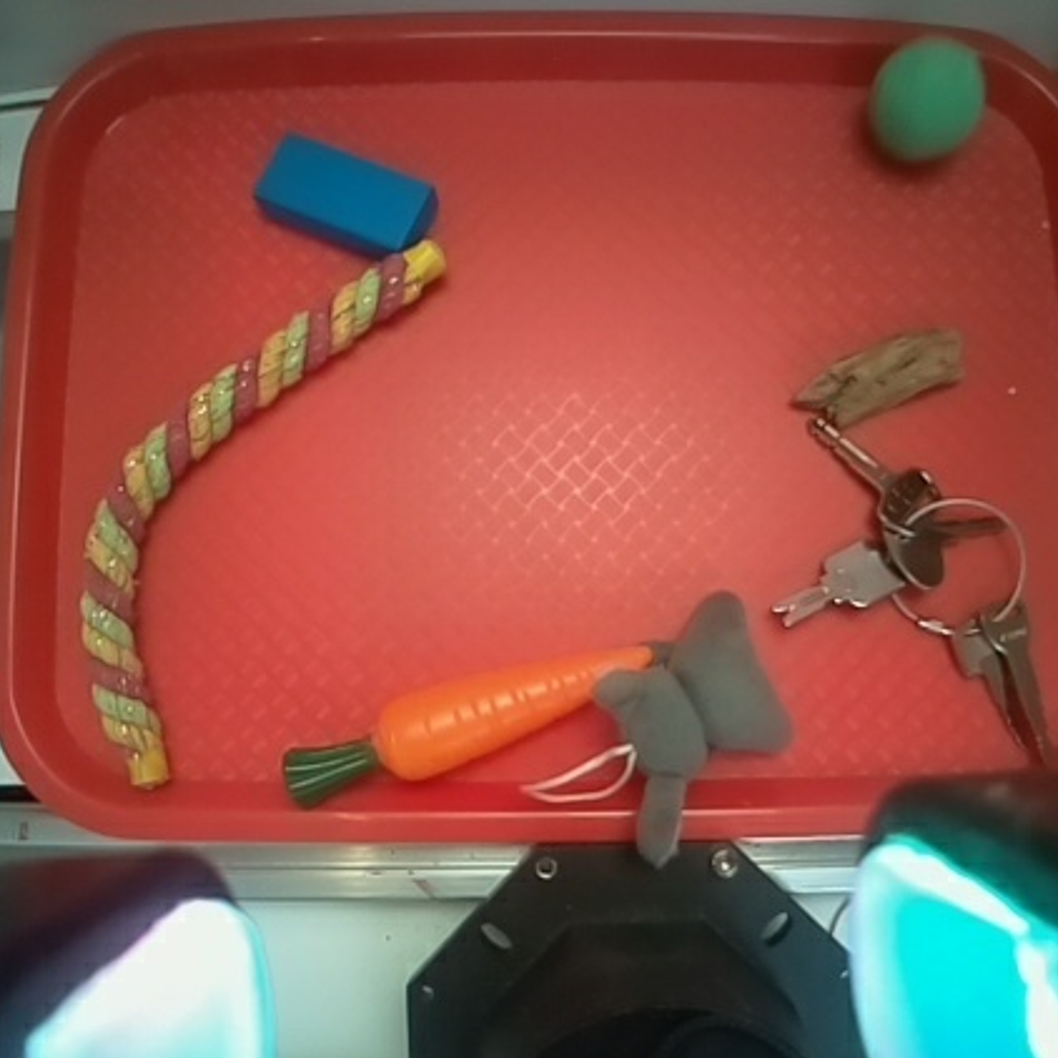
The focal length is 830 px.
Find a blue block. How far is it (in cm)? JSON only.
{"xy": [319, 189], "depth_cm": 31.1}
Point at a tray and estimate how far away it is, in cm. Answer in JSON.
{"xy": [565, 450], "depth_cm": 31.4}
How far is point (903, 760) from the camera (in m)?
0.30
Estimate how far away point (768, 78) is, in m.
0.33
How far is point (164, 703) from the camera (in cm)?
30.3
